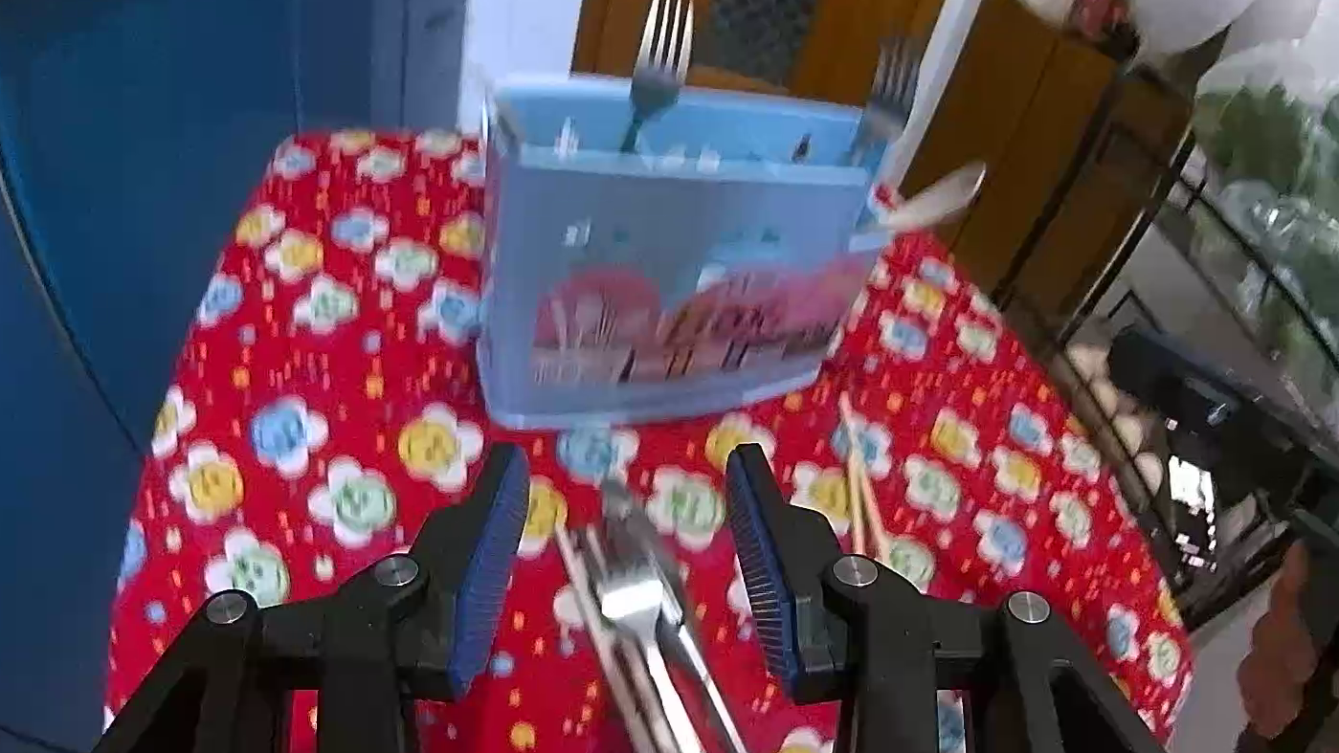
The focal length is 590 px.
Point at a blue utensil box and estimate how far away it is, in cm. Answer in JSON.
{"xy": [683, 277], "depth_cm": 23.0}
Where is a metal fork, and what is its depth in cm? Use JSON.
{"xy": [662, 62], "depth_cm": 23.6}
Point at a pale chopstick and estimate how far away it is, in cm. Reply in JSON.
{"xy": [604, 640], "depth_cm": 20.4}
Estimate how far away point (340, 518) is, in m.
0.218
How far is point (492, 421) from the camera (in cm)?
27.3
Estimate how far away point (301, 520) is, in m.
0.212
